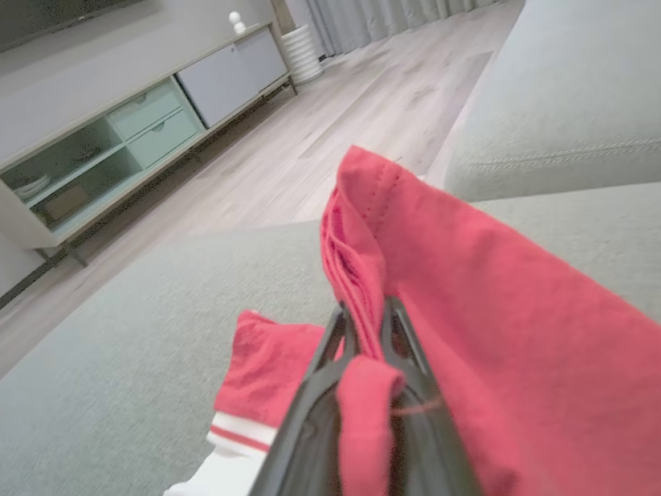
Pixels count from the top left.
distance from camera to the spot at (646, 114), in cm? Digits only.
37.7
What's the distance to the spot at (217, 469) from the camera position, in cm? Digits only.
18.3
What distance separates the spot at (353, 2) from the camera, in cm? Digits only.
348.0
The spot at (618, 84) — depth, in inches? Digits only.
16.7
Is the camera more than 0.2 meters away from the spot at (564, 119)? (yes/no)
yes
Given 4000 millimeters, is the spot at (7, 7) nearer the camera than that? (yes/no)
yes
